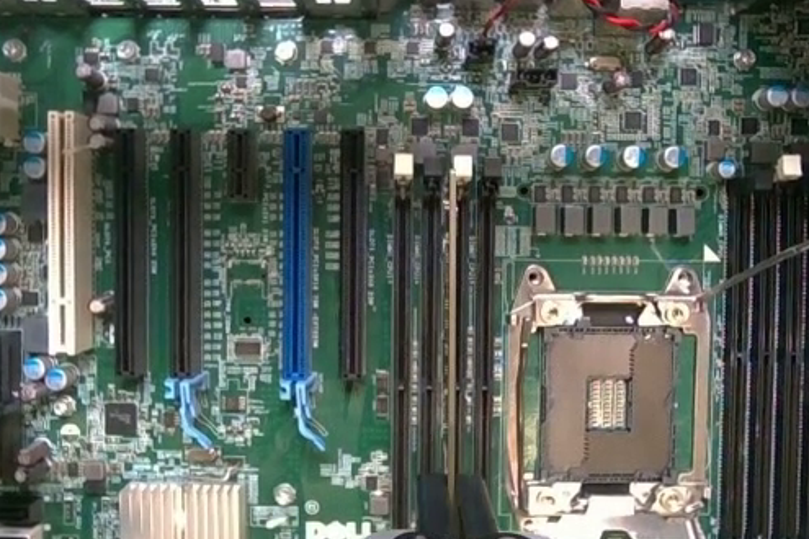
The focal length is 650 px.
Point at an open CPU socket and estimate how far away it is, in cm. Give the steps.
Location: (610, 400)
Endpoints: (503, 404), (709, 408)
Size in the image = sqrt((709 - 503)**2 + (408 - 404)**2) = 206 px
Actual size ~ 7.9 cm
Depth = focal length * actual size / size in the image = 650 * 7.9 / 206 = 24.9 cm
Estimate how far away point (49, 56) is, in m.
0.238
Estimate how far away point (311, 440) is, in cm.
24.2
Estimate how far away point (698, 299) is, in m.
0.240
